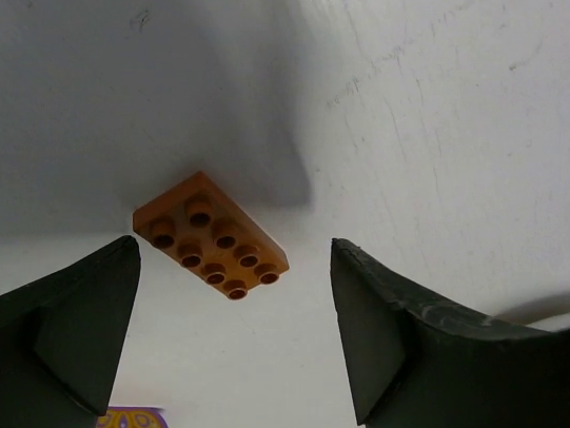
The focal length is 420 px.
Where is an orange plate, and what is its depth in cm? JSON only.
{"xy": [194, 222], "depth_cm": 14.5}
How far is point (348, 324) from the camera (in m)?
0.120
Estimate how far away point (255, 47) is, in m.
0.117
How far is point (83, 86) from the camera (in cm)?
11.6
